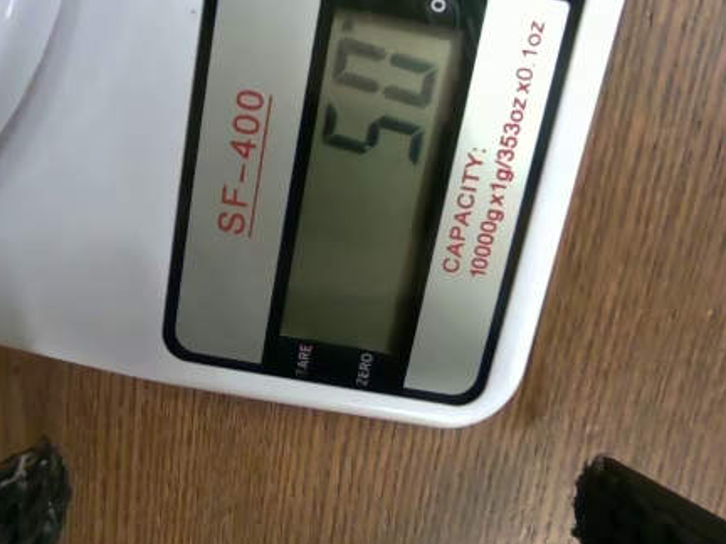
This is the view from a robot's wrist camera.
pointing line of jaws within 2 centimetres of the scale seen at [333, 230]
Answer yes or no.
No.
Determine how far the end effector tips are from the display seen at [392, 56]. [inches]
2.8
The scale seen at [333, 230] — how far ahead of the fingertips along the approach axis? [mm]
13
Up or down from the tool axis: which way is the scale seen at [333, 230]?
up
